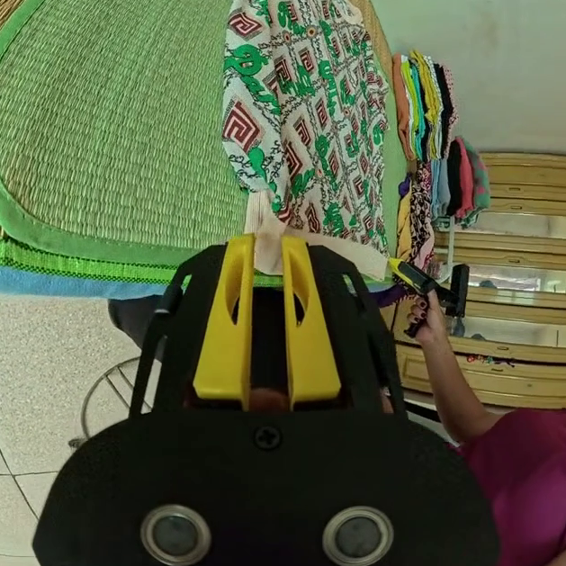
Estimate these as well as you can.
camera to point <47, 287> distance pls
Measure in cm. 15.0
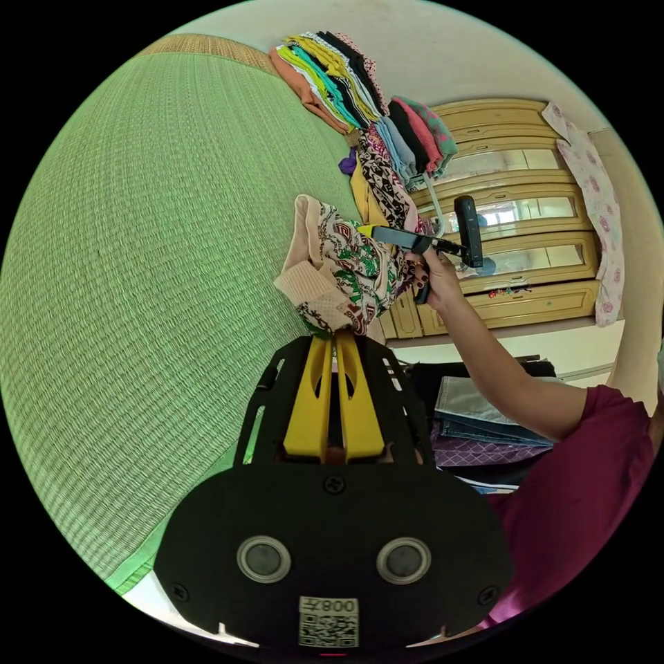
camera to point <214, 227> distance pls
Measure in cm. 17.8
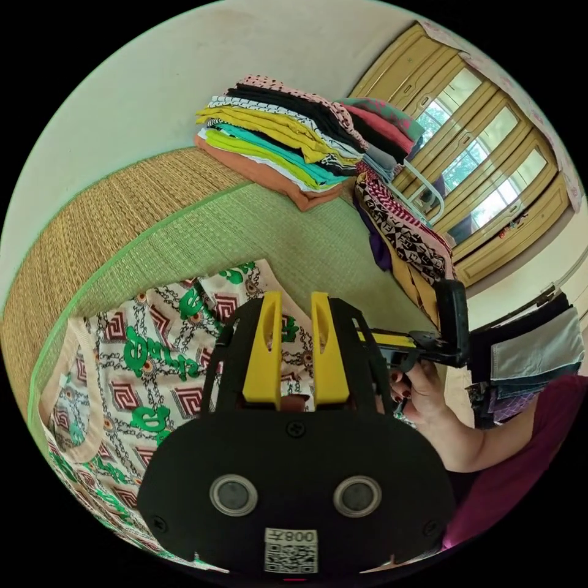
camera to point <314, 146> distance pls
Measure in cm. 29.4
